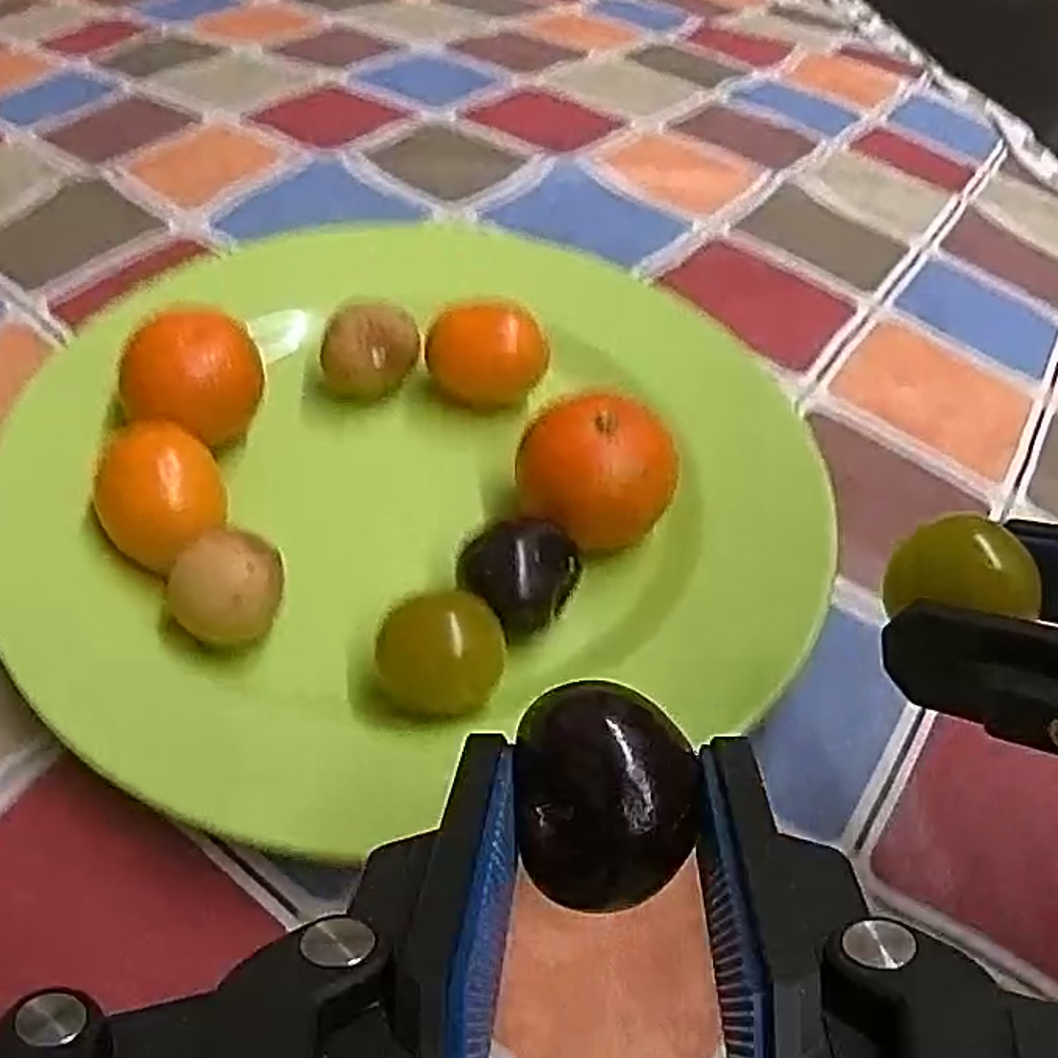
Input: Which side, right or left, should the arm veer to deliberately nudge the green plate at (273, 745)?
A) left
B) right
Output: A
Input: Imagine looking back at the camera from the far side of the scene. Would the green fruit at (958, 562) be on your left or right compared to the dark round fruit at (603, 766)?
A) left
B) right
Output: A
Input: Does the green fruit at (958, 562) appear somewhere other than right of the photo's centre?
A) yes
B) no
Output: B
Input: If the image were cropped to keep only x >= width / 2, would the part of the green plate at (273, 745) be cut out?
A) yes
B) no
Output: A
